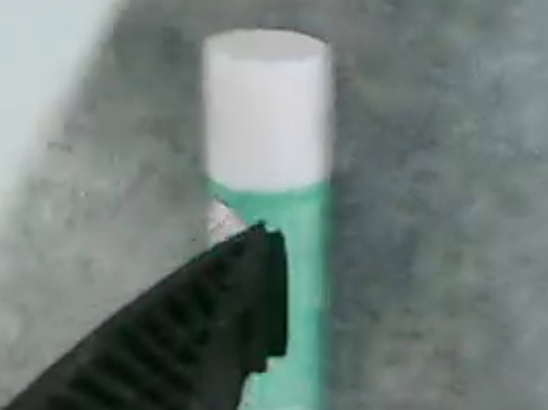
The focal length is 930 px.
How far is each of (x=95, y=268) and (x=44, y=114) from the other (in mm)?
31

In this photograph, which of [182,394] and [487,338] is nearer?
[182,394]

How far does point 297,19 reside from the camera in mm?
151

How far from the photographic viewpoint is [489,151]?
156mm

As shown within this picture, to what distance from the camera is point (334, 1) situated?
14.9 cm

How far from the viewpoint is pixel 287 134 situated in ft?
0.48

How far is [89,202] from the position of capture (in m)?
0.17

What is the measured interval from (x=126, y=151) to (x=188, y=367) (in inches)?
2.62

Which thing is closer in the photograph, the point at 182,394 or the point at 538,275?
the point at 182,394

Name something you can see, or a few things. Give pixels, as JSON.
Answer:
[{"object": "glue stick", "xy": [299, 287]}]

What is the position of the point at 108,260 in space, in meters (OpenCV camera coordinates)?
(-0.030, 0.010, 0.175)

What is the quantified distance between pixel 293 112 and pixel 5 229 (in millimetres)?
62

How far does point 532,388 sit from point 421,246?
3.7cm

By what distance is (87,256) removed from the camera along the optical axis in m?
0.17

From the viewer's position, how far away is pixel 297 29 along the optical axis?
0.15m

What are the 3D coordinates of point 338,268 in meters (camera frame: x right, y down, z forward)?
(0.012, 0.012, 0.169)

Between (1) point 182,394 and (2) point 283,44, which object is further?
(2) point 283,44

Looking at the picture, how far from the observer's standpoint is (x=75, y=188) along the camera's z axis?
6.69 inches
